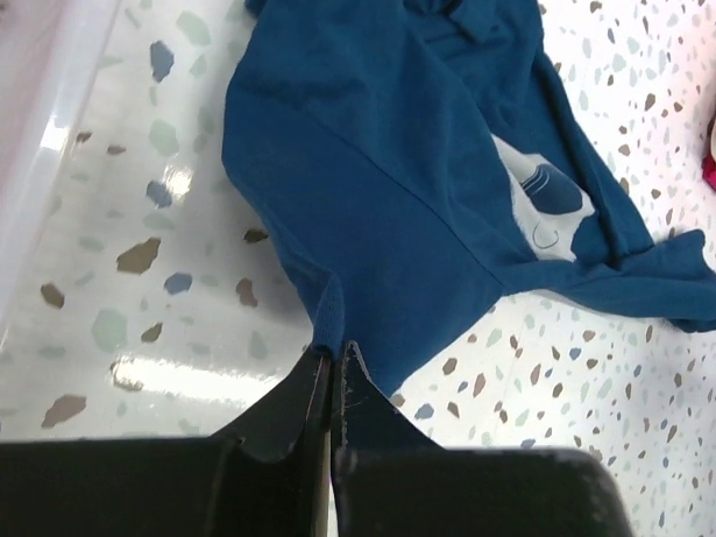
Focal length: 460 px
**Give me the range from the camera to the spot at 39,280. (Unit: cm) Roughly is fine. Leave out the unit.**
23

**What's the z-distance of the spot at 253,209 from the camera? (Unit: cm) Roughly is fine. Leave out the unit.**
28

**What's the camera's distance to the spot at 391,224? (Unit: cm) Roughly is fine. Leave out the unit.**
29

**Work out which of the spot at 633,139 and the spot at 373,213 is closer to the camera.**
spot at 373,213

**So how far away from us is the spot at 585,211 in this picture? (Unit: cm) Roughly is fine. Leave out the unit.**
42

